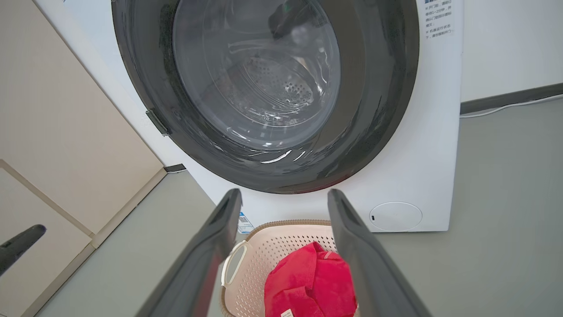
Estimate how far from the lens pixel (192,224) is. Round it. ~90 centimetres.
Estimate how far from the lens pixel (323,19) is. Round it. ~27 centimetres.
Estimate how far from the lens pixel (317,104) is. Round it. ~37 centimetres.
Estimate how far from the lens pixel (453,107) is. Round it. ~30 centimetres.
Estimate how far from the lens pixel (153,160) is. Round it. ~135 centimetres.
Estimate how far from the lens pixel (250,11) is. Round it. ~32 centimetres.
